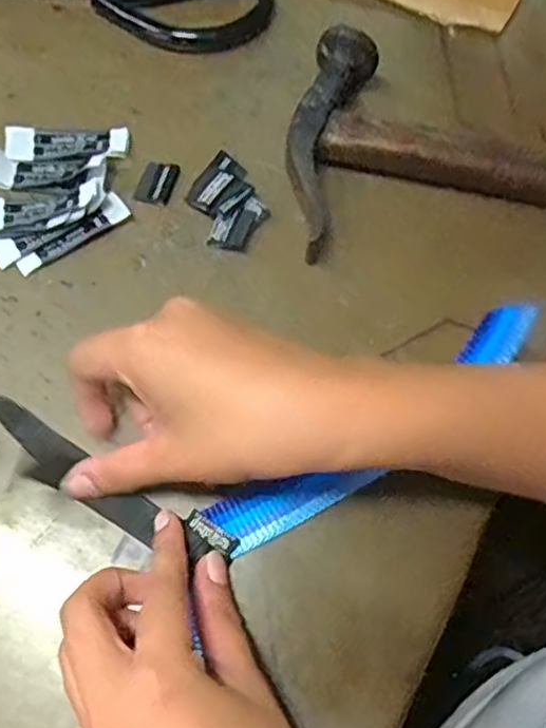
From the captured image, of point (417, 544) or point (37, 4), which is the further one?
point (37, 4)

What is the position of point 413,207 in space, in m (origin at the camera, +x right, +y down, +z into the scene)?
(0.070, -0.079, 0.367)

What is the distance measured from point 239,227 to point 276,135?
6.2 centimetres

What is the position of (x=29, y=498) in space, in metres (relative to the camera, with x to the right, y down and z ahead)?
(-0.109, 0.060, 0.300)

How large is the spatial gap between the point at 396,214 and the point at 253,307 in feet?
0.293

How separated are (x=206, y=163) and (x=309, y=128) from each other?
0.188ft

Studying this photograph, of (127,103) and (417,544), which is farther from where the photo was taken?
(127,103)

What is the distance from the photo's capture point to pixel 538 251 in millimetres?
360

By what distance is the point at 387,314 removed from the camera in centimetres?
34.4

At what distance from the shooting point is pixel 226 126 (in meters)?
0.387

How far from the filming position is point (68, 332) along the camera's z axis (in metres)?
0.329

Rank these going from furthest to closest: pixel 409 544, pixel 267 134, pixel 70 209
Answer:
pixel 267 134, pixel 70 209, pixel 409 544

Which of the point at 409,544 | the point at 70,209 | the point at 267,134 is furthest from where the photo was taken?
the point at 267,134

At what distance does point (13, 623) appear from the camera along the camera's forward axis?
0.276 meters

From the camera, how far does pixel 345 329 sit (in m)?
0.337

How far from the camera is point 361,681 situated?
27.6 cm

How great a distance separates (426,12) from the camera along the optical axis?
42.0cm

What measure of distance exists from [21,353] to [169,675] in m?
0.174

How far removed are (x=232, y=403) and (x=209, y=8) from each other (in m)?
0.270

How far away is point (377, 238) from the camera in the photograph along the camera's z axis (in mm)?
360

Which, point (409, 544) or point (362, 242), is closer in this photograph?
point (409, 544)

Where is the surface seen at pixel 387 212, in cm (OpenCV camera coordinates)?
(5.7, -7.6, 36.6)
